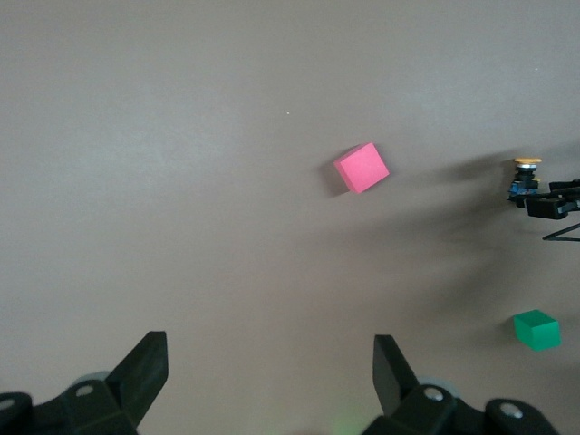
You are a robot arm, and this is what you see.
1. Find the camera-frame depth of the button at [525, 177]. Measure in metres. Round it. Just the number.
0.60
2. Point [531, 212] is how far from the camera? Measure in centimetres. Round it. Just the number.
58
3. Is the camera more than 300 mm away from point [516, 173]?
yes
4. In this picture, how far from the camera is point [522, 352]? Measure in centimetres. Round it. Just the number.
69
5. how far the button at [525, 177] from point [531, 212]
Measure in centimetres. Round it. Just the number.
7
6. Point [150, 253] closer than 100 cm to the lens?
yes
